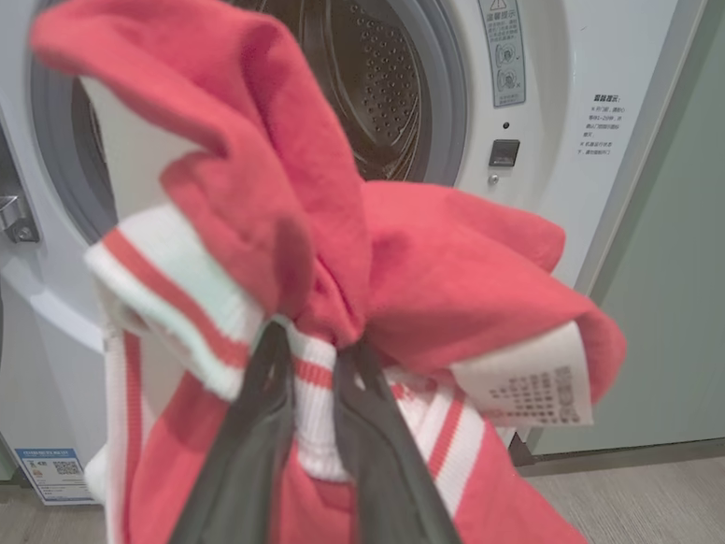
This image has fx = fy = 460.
Between pixel x=712, y=107 and pixel x=226, y=366, the one that lies farther from the camera is pixel x=712, y=107.
Along the camera's viewing axis, pixel x=720, y=111 is 38 cm out.
Depth comparison of pixel x=211, y=257 and pixel x=582, y=171: the farther is pixel x=582, y=171.
The camera sees pixel x=348, y=328 at a depth of 9 cm.
